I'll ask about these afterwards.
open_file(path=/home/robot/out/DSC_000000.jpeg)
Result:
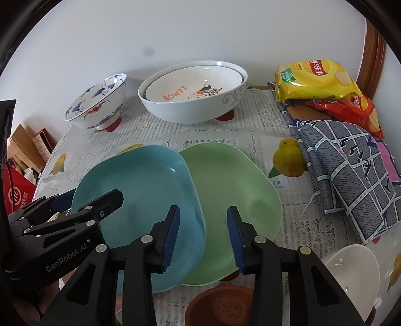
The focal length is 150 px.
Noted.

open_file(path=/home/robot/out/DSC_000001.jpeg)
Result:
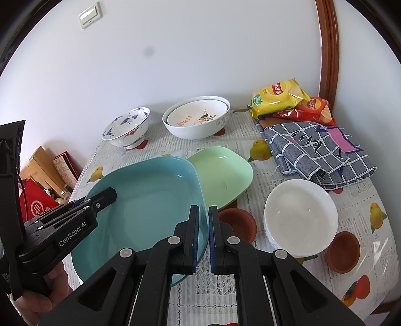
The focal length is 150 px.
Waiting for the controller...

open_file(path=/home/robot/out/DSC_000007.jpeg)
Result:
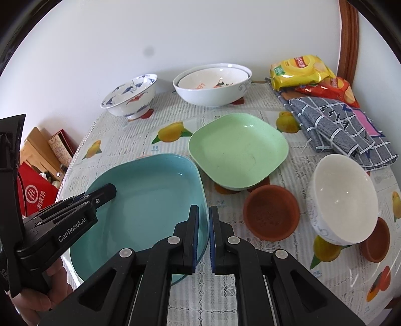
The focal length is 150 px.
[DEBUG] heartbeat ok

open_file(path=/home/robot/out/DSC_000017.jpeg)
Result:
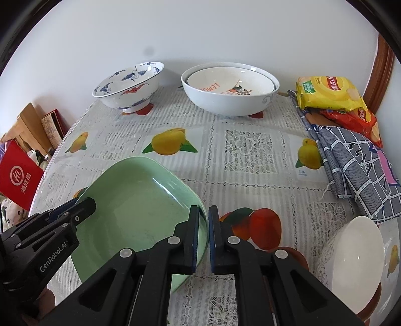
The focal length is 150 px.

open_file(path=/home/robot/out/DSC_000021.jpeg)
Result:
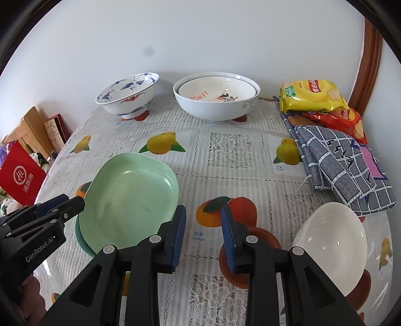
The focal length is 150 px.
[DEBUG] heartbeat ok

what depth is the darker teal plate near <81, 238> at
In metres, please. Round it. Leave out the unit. 0.15
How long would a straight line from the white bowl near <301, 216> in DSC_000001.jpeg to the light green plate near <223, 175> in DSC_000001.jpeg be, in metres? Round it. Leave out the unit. 0.18
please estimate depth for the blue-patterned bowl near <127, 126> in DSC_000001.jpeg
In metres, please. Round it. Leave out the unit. 0.51
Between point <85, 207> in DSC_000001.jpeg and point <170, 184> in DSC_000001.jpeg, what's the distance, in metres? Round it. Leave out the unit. 0.10
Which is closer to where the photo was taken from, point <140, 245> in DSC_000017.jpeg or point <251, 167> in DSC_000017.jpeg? point <140, 245> in DSC_000017.jpeg
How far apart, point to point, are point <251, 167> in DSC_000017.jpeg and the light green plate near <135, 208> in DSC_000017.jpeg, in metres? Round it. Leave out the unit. 0.17
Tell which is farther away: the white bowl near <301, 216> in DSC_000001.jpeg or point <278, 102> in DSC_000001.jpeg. point <278, 102> in DSC_000001.jpeg
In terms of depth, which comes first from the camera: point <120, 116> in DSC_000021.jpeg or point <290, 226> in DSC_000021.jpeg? point <290, 226> in DSC_000021.jpeg
